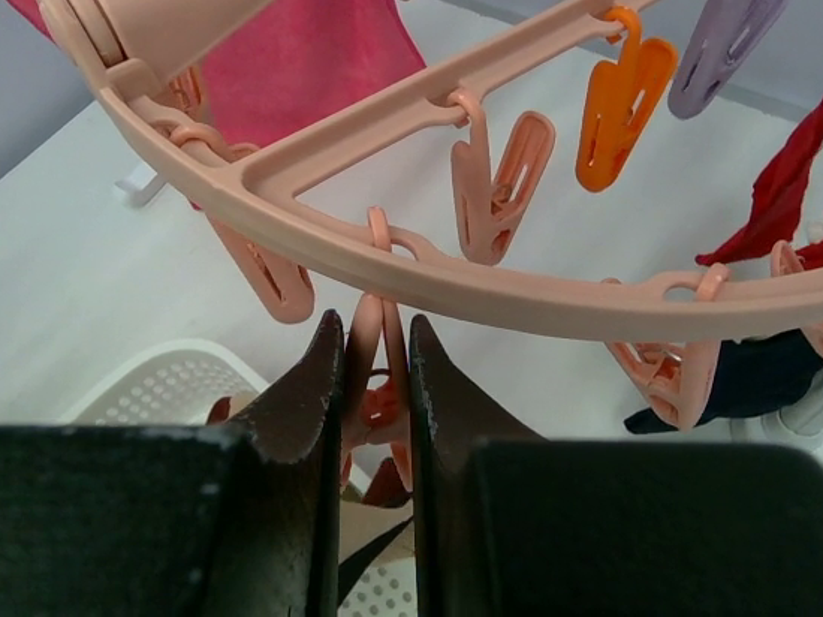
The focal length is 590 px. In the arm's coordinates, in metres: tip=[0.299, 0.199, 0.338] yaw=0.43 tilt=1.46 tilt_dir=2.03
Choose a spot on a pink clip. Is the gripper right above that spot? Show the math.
Pink clip: at (379, 408)
Going straight down, the gripper lands at: (382, 327)
Gap right in the image ≈ 0.001 m
Gap up in the image ≈ -0.024 m
Image right, in the arm's axes = (cos(yaw), sin(yaw)) = (cos(0.43), sin(0.43)) = (0.909, 0.417)
Image up, in the arm's axes = (-sin(yaw), cos(yaw)) = (-0.417, 0.909)
Move = gap right × image right + gap up × image up = 0.001 × (0.909, 0.417) + (-0.024) × (-0.417, 0.909) = (0.011, -0.021) m
Goal = tip + move = (0.299, 0.199) + (0.011, -0.021) = (0.310, 0.178) m
Length of the move = √(0.011² + (-0.021)²) = 0.024 m
Lined up (within 0.02 m)? 0.024 ≥ 0.02, so no
